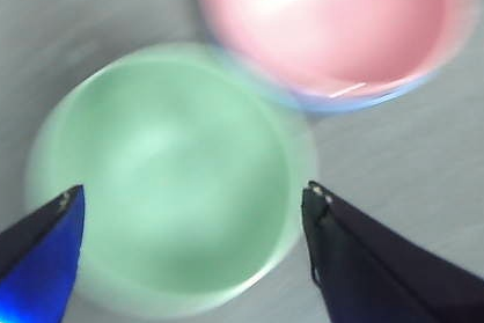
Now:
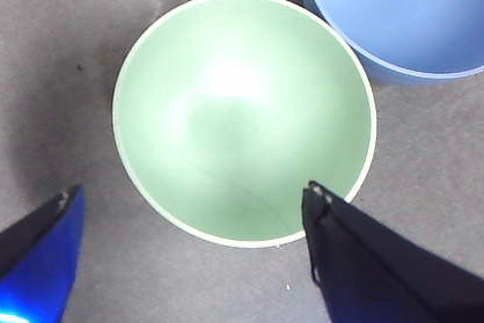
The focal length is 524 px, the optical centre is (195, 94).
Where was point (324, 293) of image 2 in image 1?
on the gripper
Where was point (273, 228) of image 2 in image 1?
[210, 286]
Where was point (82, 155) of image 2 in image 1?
hidden
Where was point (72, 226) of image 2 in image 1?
on the gripper
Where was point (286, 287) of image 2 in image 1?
out of view
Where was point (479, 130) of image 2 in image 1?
[423, 149]
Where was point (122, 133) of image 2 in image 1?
hidden
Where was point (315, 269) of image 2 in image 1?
on the gripper
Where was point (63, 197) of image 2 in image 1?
on the gripper
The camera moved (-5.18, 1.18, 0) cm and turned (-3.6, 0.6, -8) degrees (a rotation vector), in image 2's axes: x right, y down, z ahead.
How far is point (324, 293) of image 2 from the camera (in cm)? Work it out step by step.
In image 1: it moves with the camera, so can't triangulate
Estimated depth ≈ 10.5 cm
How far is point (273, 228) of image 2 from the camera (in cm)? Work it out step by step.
In image 1: (210, 286)
Lens distortion: small
Corrected for the turn = (210, 286) rotated by (3.6, -0.6, 8) degrees = (180, 249)
Disparity in x = 180 − 273 = -93 px
Pixels from centre = 180 − 195 = -15 px
Depth = (focal length × move right − pixels from centre × move ahead) ÷ disparity = (524 × (-5.18) − (-15) × 0) ÷ (-93) = (-2714.32 − 0) ÷ (-93) = -2714.32 ÷ (-93) = 29.2 cm
